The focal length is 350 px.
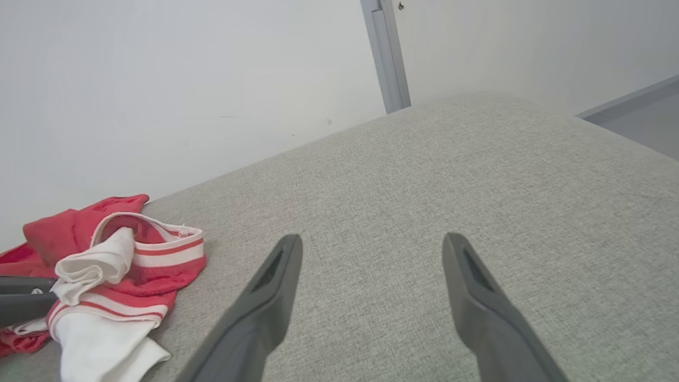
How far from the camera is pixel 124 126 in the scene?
19.31 inches

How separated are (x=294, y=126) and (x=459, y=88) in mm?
332

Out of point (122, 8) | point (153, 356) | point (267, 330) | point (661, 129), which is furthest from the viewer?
point (661, 129)

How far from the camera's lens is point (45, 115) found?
461 mm

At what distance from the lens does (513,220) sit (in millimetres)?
220

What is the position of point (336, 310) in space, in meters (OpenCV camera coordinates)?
(-0.002, 0.069, 0.201)

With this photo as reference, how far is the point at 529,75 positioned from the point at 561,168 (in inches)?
21.10

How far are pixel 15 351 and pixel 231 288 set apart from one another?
0.536 ft

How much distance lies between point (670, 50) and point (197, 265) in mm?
1122

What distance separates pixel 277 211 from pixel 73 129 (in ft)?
1.21

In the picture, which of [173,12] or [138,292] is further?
[173,12]

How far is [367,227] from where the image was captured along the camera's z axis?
248mm

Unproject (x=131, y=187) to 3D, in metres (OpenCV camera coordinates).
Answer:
(-0.309, -0.005, 0.532)

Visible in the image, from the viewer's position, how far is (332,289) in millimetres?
213

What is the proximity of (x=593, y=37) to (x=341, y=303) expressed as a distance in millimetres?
821

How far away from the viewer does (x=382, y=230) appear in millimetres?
242

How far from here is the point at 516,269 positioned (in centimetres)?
19.0

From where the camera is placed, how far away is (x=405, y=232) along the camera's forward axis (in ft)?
0.77

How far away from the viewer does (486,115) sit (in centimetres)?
35.0

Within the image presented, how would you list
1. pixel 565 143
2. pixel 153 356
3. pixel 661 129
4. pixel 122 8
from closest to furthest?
pixel 153 356 < pixel 565 143 < pixel 122 8 < pixel 661 129

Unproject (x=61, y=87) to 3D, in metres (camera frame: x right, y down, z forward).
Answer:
(-0.355, -0.132, 0.451)

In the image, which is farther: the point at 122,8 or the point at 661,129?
the point at 661,129

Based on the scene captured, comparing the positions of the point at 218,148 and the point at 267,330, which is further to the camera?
the point at 218,148
